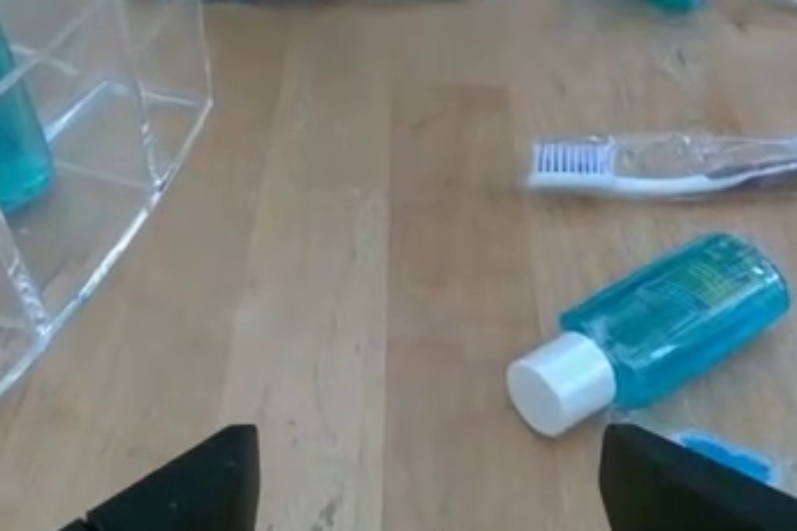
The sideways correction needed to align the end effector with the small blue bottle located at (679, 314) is 3.2 in to the right.
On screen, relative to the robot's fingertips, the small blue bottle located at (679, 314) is higher.
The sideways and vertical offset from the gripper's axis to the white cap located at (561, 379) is 1.7 in to the right and 1.1 in down.
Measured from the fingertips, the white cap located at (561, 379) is 3.8 in away.
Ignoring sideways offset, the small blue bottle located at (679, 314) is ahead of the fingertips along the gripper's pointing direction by 4.1 in.
